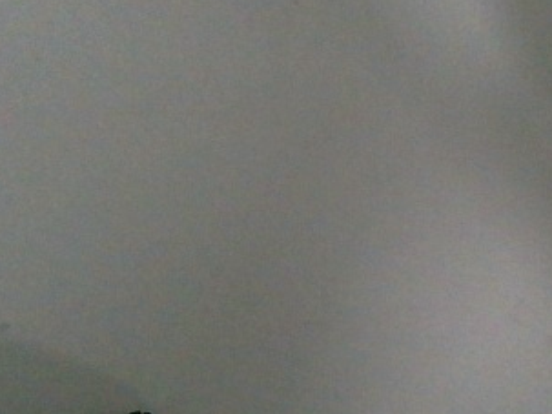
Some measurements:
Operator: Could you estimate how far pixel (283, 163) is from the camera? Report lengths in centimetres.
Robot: 11
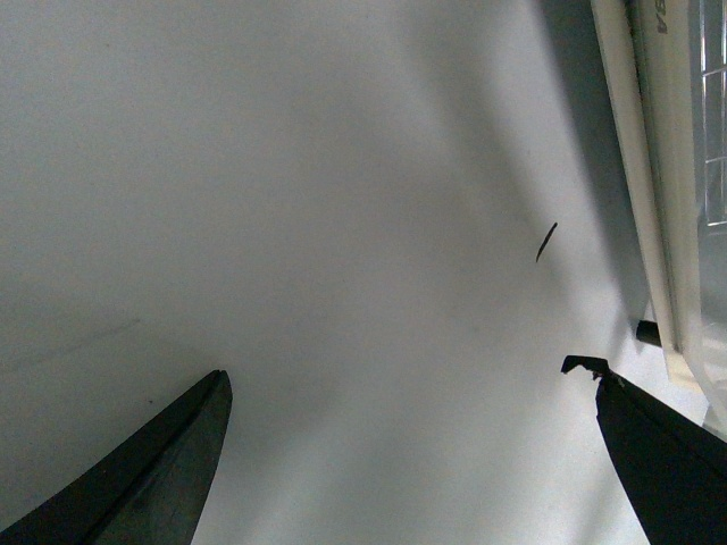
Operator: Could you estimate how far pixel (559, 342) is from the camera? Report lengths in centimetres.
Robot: 22
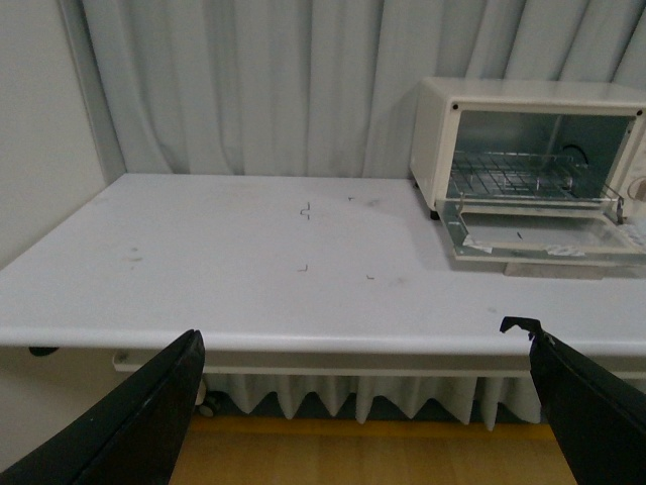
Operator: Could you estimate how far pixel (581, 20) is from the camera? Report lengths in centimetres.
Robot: 68
